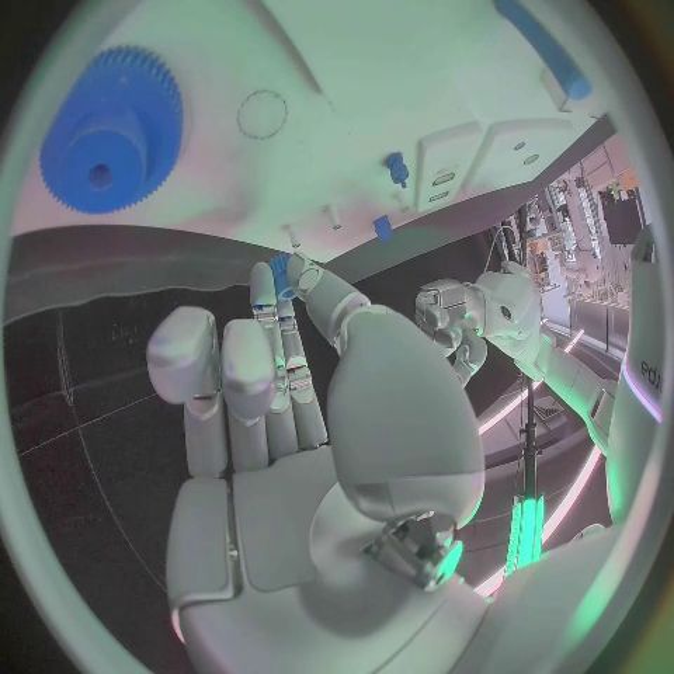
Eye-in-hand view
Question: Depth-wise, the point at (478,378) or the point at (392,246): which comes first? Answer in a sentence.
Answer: When the point at (478,378) and the point at (392,246) are compared by distance to the camera, the closer is the point at (392,246).

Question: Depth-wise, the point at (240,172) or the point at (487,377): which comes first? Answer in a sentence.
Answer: When the point at (240,172) and the point at (487,377) are compared by distance to the camera, the closer is the point at (240,172).

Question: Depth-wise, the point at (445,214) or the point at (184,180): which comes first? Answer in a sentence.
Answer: When the point at (445,214) and the point at (184,180) are compared by distance to the camera, the closer is the point at (184,180).

